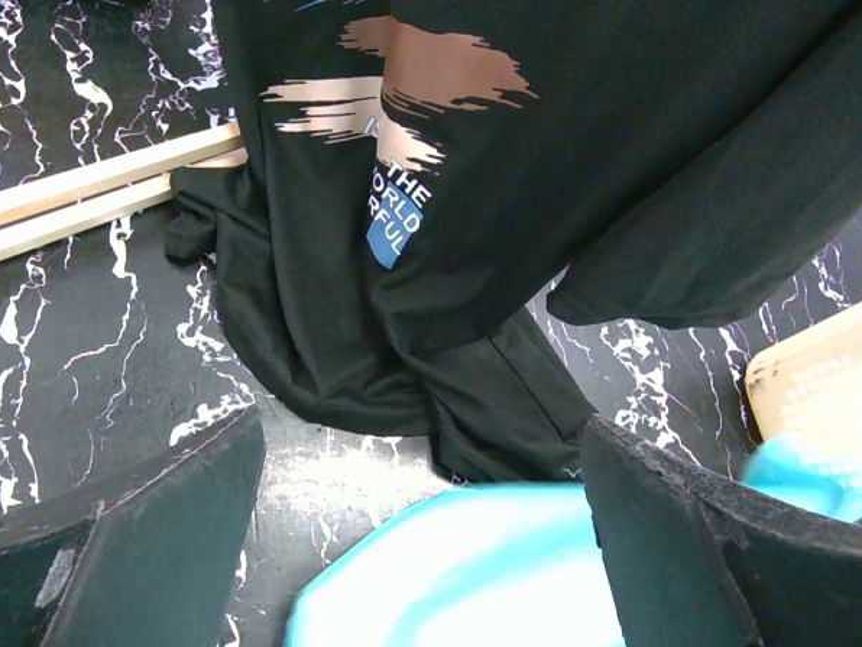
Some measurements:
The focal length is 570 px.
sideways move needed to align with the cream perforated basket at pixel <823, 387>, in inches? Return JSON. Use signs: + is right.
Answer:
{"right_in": 11.5}
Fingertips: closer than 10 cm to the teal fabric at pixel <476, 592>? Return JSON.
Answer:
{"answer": false}
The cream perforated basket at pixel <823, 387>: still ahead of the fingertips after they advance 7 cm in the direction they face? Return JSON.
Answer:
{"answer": true}
